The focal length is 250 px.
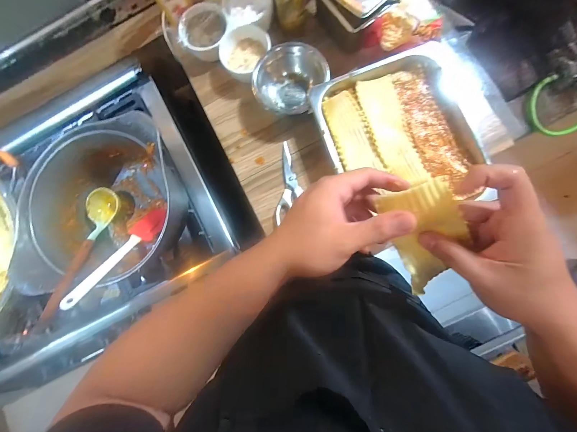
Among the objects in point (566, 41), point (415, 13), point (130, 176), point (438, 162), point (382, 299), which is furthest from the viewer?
point (566, 41)

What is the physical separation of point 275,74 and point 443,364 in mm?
579

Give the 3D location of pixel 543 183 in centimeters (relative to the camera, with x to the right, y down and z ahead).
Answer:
(152.6, -19.5, 152.3)

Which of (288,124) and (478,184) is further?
(288,124)

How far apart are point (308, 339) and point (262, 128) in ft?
1.486

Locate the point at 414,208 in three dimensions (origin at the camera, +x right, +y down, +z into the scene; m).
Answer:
(0.124, -0.008, 0.250)

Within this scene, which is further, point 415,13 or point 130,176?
point 130,176

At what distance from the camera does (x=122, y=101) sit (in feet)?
2.117

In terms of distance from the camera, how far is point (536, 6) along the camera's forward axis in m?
0.722

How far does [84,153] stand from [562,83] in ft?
4.142

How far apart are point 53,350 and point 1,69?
70.1cm

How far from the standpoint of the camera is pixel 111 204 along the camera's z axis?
58.3 centimetres

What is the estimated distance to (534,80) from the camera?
0.753m

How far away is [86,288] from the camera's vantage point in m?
0.444

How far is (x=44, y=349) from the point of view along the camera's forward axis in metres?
0.637

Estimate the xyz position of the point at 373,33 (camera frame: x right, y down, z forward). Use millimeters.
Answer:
(185, -396, 551)

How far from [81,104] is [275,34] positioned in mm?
516

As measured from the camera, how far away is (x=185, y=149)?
0.640 metres

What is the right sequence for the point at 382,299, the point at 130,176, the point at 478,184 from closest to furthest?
1. the point at 478,184
2. the point at 382,299
3. the point at 130,176

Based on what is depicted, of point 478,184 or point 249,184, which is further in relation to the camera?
point 249,184

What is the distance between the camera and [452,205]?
0.242m

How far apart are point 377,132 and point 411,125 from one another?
0.230 ft

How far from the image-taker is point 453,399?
0.184 metres
